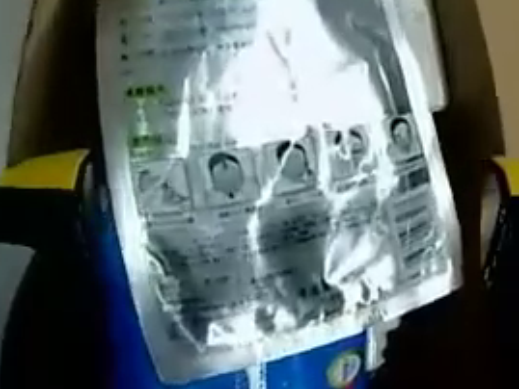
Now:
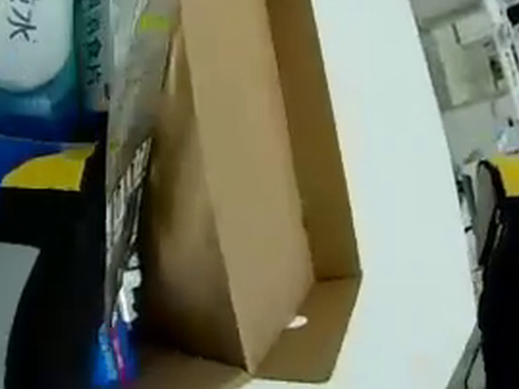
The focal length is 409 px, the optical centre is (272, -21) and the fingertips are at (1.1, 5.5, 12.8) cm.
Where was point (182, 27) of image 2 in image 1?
[474, 6]
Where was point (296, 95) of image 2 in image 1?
out of view
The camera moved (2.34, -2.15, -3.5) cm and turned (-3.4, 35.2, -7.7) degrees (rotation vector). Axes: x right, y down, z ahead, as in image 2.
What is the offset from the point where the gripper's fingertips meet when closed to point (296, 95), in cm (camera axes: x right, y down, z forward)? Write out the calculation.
Same point in image 1: out of view, so can't triangulate
Depth ≈ 31.8 cm
Right of the camera ≈ 1.9 cm
Down from the camera ≈ 9.3 cm
From the fingertips = (right, down, depth) - fingertips = (1.9, 9.3, 31.8) - (1.1, 5.5, 12.8) = (0.8, 3.8, 19.0) cm
If I closed now, would that point be between the fingertips? no
